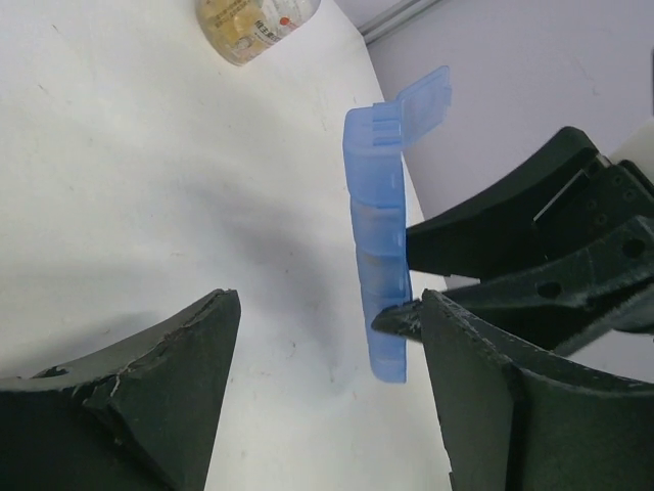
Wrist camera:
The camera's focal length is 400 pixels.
From the fingertips, how far forward (along the gripper axis) is the bottle at <241, 28>? -> 20.1 centimetres ahead.
Is the bottle at <241, 28> leftwards compared to the claw? Reply YES or NO. -> YES.
